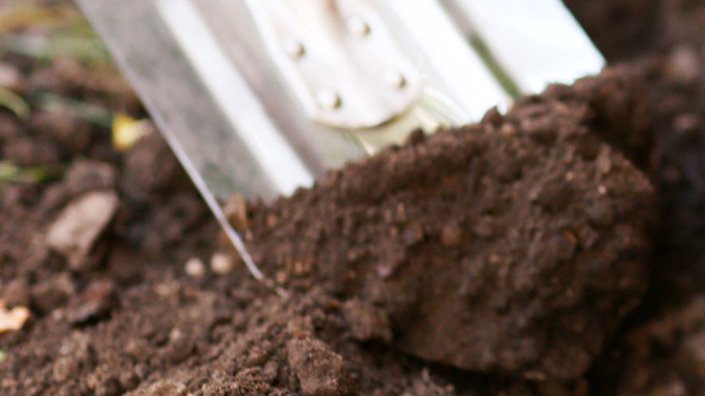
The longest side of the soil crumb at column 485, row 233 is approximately 167 mm.
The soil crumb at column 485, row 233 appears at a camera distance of 784 mm.
